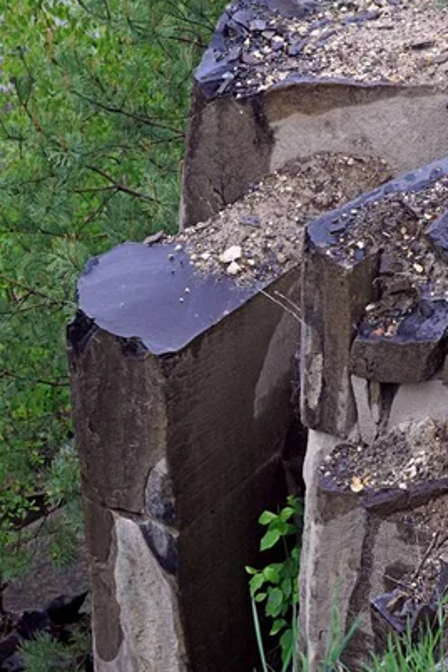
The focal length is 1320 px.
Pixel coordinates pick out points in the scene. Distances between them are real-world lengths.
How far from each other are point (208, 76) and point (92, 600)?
1936 mm

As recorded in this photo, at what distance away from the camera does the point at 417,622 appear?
10.6 feet

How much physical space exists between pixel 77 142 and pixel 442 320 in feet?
9.32

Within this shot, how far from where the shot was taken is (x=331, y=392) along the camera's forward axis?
3737 millimetres

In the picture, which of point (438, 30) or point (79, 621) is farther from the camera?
point (79, 621)

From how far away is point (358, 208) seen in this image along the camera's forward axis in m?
3.85

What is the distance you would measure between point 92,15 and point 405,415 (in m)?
3.42

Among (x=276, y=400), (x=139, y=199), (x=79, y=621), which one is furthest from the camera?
(x=79, y=621)

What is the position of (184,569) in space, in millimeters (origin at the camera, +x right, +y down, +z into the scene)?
(-128, 760, 4292)

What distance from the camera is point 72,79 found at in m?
6.21

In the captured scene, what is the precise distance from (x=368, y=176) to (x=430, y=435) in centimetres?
131

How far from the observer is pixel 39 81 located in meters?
6.95

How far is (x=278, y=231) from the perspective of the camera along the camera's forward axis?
4.41 m

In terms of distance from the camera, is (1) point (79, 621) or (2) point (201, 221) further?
(1) point (79, 621)

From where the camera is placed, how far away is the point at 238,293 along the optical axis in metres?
4.16

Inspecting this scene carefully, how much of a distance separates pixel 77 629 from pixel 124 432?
2930 millimetres

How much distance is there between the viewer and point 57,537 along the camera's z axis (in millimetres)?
6317

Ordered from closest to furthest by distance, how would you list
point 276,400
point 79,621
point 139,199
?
point 276,400, point 139,199, point 79,621

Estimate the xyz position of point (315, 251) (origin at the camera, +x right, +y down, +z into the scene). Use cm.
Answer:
(25, -23, 367)

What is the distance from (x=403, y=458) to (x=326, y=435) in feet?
0.91

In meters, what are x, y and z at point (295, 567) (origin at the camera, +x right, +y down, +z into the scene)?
(0.23, 0.76, 4.32)

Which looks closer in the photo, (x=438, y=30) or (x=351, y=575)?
(x=351, y=575)

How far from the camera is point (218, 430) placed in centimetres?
425
